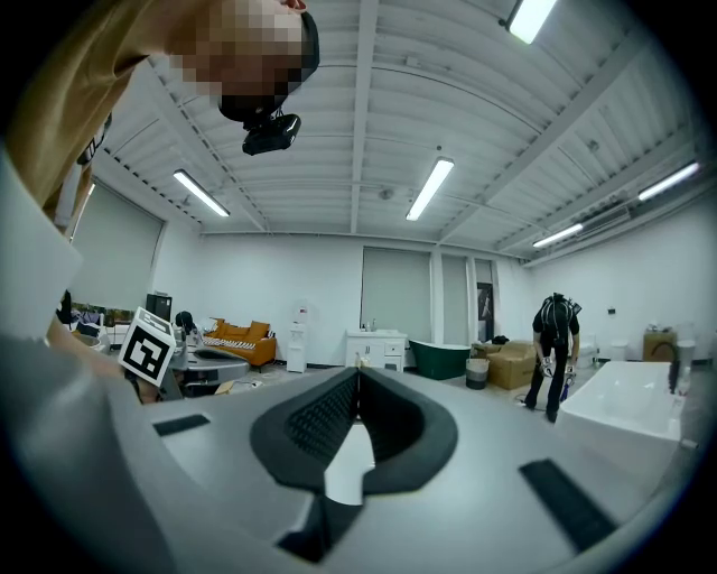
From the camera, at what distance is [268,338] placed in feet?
9.366

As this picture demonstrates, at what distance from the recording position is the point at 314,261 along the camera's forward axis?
3280mm

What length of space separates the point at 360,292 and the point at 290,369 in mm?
1879

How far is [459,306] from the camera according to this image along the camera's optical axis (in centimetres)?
342.8

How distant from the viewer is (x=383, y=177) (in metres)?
1.985

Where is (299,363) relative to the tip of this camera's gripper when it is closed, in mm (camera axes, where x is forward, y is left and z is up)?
(2548, 997, -1299)

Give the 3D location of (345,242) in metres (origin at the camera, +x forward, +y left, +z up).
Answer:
(3.387, 0.263, 0.856)

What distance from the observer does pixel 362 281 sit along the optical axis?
11.031 feet

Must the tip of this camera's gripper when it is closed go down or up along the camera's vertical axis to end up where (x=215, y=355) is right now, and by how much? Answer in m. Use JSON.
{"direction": "down", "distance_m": 0.070}

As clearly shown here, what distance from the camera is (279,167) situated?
5.852 feet

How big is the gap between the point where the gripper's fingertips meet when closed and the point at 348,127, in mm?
1990

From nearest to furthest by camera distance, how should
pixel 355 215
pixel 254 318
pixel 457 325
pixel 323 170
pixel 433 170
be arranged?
pixel 433 170 < pixel 323 170 < pixel 355 215 < pixel 254 318 < pixel 457 325

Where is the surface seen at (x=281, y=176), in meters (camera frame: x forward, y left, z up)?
(1.941, 1.032, 1.455)

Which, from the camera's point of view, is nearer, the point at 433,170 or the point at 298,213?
the point at 433,170

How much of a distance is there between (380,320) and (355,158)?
2.716 metres

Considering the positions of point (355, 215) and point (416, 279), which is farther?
point (416, 279)

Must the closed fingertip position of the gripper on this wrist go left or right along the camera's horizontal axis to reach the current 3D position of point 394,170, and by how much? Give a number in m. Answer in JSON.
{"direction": "right", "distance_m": 0.459}

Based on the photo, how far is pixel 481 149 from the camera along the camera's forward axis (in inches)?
51.58

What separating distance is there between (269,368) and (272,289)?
147.8cm

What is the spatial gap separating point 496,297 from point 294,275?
4656mm

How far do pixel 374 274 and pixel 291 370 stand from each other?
2391mm

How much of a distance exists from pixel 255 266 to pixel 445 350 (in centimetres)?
389.8

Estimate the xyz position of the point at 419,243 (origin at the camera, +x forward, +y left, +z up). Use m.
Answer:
(3.497, -1.322, 0.885)

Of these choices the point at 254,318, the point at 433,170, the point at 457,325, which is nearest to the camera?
the point at 433,170

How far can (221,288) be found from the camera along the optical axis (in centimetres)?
308.6

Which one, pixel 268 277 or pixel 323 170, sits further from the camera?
pixel 268 277

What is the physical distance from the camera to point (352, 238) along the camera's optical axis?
3.412 meters
